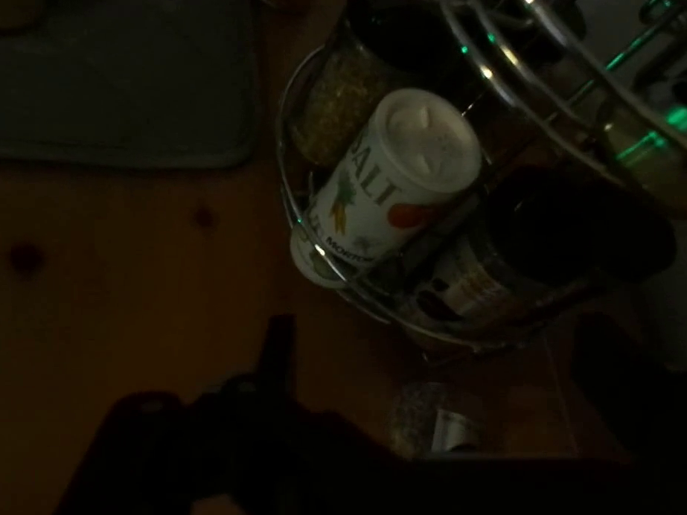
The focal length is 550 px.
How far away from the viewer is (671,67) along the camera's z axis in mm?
136

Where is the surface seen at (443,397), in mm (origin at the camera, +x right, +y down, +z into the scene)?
(41, 58, 226)

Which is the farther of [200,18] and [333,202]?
[200,18]

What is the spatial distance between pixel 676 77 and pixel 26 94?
9.80 inches

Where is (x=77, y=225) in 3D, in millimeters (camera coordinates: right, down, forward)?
(-114, -14, 233)

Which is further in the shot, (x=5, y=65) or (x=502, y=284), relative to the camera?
(x=5, y=65)

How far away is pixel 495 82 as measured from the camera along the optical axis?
149mm

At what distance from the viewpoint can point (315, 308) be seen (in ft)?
0.861

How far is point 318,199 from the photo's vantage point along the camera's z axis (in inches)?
8.72

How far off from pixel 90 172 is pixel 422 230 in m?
0.152

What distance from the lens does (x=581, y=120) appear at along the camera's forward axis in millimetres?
159

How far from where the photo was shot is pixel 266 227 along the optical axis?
0.270 m

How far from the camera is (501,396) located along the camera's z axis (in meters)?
0.287

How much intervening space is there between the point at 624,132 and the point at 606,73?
0.032 metres

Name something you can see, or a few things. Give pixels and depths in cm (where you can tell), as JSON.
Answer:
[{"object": "bottom rack", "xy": [370, 309]}, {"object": "white bottle", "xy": [376, 187], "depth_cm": 18.8}, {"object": "top rack", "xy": [488, 72], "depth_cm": 14.9}]

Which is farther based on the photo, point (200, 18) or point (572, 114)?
point (200, 18)

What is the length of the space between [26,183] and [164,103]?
74 mm

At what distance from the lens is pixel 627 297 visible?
14.07 inches
